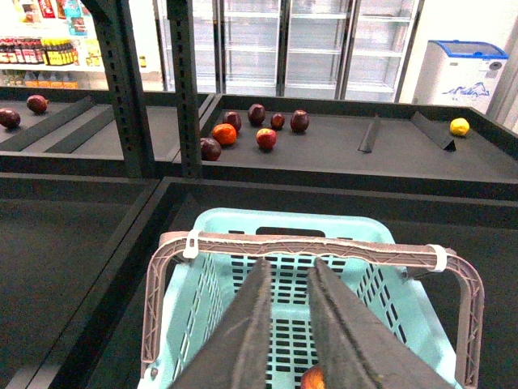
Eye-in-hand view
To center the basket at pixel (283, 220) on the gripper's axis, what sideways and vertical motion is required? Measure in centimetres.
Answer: 2.9 centimetres right / 19.9 centimetres down
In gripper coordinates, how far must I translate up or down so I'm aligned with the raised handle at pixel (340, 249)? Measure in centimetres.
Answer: 9.6 centimetres down
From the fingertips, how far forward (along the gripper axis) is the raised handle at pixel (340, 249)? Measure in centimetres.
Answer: around 12.8 centimetres
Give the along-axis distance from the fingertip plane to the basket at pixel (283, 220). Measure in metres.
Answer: around 0.323 metres
